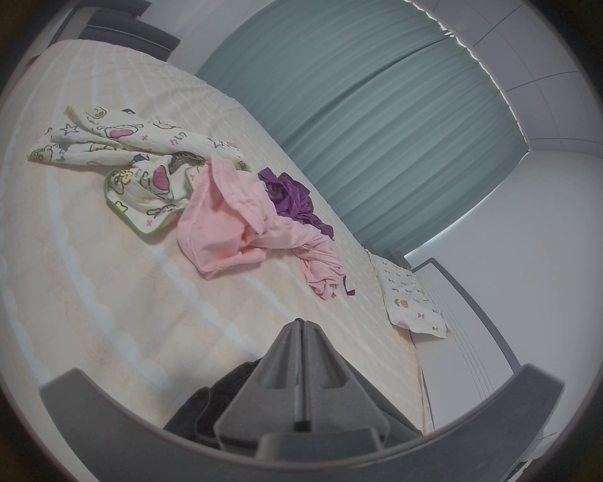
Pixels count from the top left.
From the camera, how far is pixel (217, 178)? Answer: 7 in
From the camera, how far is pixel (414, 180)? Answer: 49 in
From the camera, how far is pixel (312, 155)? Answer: 53 in
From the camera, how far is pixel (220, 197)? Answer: 8 in
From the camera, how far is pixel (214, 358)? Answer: 5 in
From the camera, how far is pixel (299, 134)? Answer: 50 in
